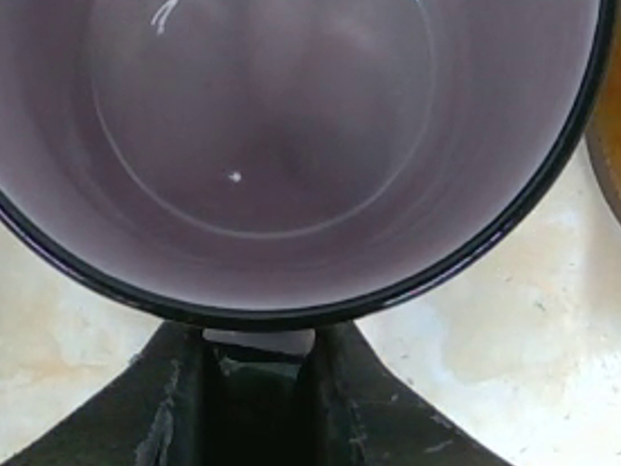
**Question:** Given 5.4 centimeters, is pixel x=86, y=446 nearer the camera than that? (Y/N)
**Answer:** N

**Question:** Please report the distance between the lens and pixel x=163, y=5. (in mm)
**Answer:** 173

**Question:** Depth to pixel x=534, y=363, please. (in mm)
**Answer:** 225

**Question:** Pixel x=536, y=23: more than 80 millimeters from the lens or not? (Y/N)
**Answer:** Y

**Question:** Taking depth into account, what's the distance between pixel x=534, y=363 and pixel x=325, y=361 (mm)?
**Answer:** 125

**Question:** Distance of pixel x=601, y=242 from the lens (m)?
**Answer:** 0.223

